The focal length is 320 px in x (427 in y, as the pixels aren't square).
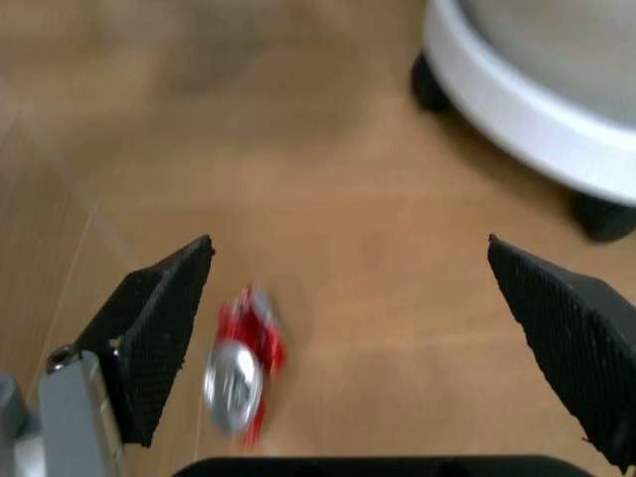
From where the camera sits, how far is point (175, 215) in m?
0.366

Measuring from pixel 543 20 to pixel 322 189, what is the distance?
23.8 centimetres

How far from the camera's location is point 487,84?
0.319 meters

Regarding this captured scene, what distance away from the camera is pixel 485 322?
1.022ft

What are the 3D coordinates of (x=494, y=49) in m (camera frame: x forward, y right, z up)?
(0.313, 0.176, 0.142)

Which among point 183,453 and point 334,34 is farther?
point 334,34

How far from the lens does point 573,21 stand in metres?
0.257

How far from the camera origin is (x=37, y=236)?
0.348m

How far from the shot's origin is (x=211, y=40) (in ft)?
1.791

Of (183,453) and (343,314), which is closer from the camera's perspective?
(183,453)

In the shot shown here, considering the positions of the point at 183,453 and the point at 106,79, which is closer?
the point at 183,453

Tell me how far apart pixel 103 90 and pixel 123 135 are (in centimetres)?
9.8

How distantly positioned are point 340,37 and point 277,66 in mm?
130

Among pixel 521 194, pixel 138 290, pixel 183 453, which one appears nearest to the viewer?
pixel 138 290

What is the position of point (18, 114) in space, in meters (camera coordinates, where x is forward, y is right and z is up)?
(0.445, -0.420, 0.134)

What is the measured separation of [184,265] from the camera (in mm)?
96

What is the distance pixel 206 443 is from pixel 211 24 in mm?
527

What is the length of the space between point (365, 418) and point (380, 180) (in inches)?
8.49

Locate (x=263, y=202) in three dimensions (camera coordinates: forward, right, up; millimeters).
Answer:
(377, -61, 35)

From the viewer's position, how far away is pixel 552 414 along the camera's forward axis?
27.2cm

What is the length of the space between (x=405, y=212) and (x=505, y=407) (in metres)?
0.177

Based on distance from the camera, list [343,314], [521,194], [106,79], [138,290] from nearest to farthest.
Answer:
[138,290] < [343,314] < [521,194] < [106,79]

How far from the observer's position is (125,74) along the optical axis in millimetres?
495
